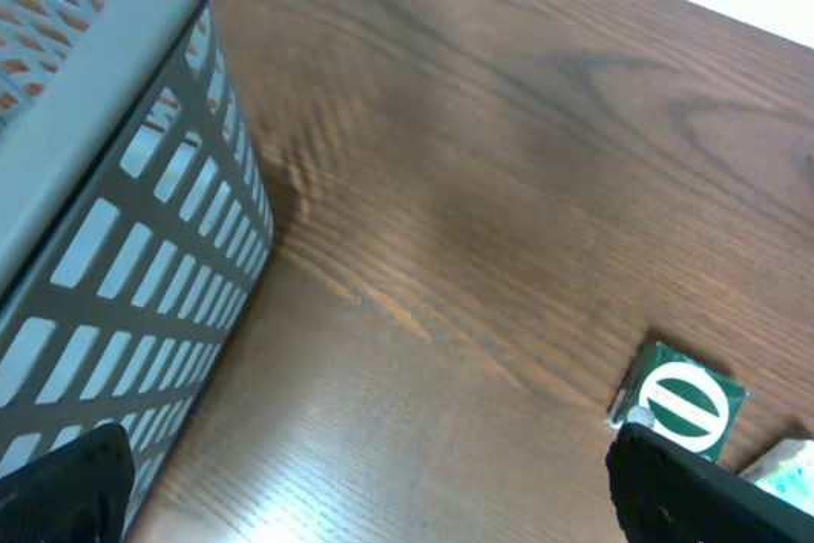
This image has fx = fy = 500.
hand move to the grey basket at <57, 230> (millimetres; use signs: + is right and down and forward) = -72, -30, +39
